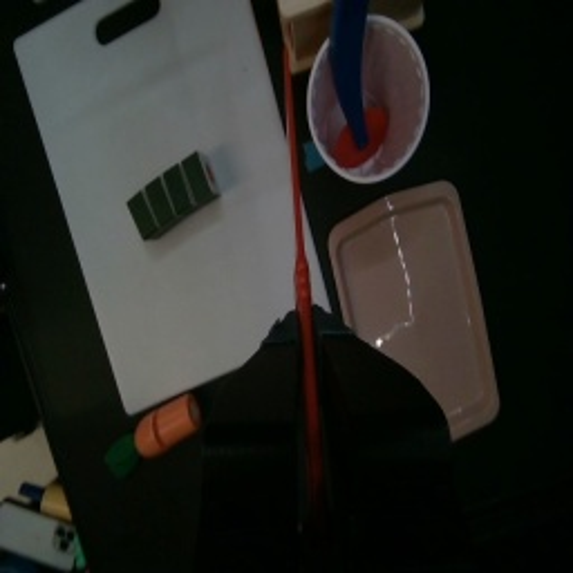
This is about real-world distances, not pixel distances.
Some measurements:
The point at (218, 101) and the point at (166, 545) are 42.3 cm apart.
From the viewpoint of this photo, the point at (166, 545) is 45.4 cm away.
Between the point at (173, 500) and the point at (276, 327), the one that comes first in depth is the point at (276, 327).
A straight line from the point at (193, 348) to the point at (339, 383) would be 36.4 cm long.
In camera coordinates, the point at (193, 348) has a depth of 42.7 cm.
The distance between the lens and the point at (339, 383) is 8.9 cm.
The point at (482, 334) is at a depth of 40.5 cm.
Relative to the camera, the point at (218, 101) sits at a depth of 40.0 cm.
